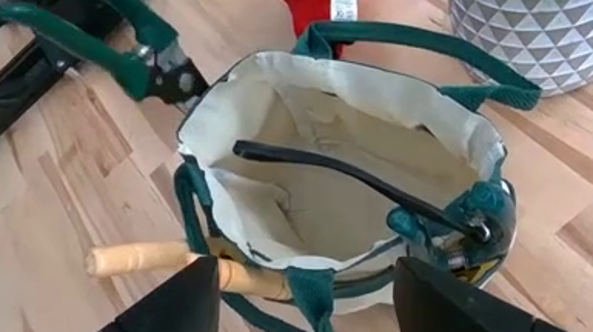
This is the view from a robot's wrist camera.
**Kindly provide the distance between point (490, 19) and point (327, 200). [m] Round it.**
0.18

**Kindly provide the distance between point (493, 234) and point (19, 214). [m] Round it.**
0.53

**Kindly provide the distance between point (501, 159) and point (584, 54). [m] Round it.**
0.16

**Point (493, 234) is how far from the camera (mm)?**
209

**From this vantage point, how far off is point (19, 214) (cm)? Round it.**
55

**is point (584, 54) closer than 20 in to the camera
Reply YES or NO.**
YES

